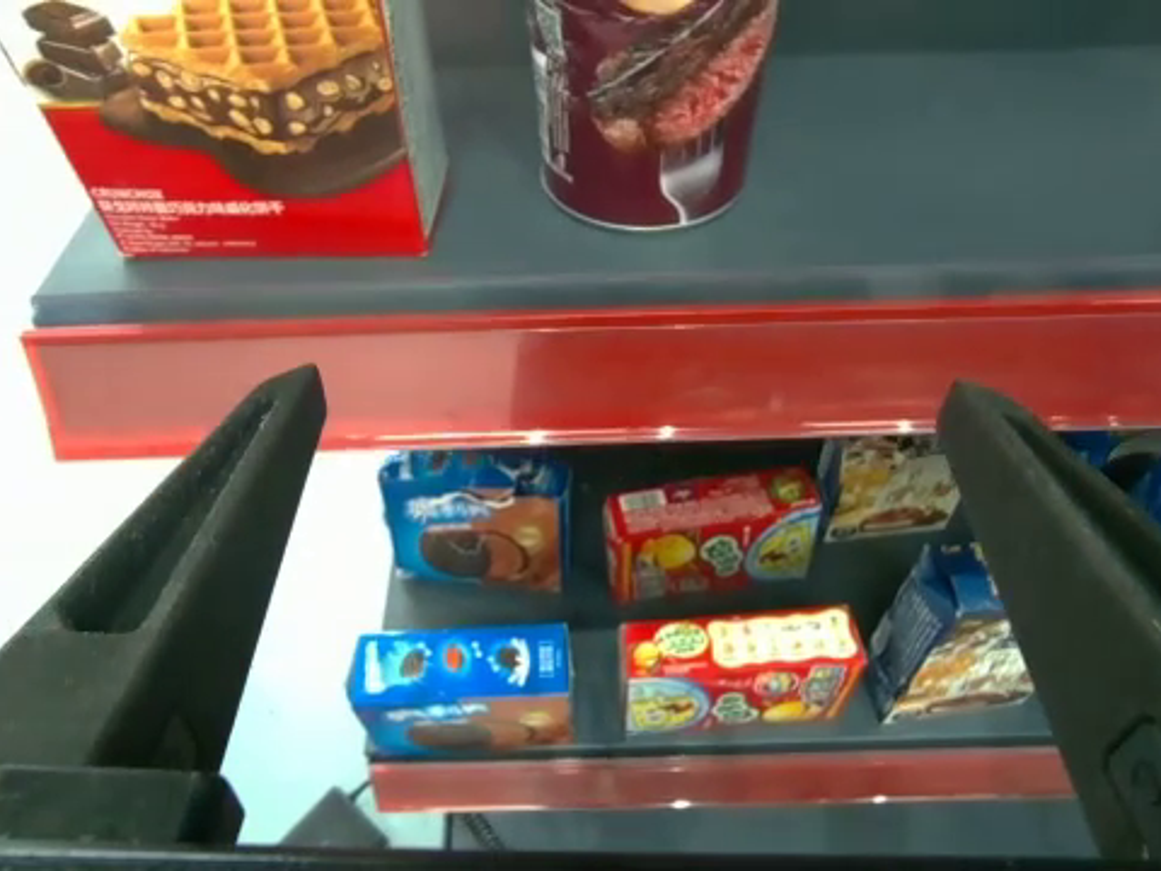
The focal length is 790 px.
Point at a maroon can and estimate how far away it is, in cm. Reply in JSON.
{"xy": [647, 64], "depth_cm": 20.8}
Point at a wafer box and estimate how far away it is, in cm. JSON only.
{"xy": [243, 110], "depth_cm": 20.6}
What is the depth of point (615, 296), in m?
0.231
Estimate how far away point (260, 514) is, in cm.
10.3
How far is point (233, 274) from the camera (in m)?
0.236
